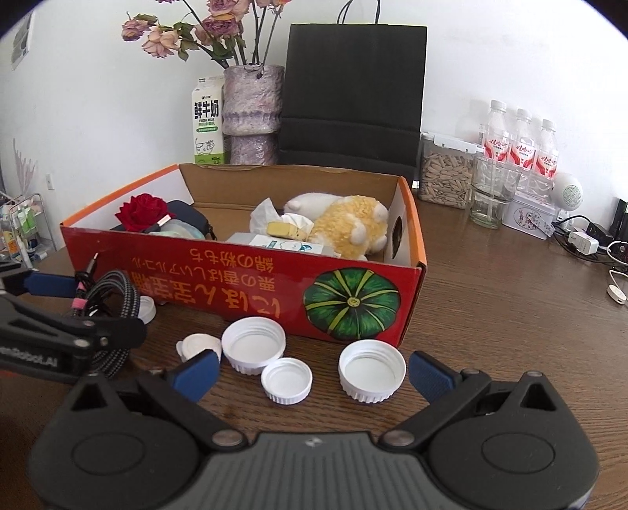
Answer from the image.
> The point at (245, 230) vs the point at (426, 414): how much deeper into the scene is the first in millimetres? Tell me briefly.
282 mm farther.
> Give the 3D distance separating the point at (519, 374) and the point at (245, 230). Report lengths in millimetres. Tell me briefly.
They're about 324 mm apart.
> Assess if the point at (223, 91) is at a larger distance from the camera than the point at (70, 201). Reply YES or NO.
NO.
